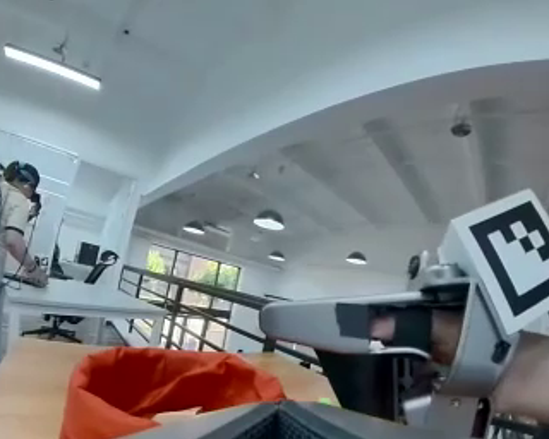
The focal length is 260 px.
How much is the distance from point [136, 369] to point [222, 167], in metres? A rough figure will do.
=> approx. 2.46 metres
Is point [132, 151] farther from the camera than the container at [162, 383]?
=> yep
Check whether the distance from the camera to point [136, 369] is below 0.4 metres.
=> yep
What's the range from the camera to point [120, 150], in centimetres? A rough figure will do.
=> approx. 376 centimetres
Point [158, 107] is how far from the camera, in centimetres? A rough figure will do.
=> approx. 399 centimetres
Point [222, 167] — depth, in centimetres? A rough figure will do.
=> approx. 256 centimetres
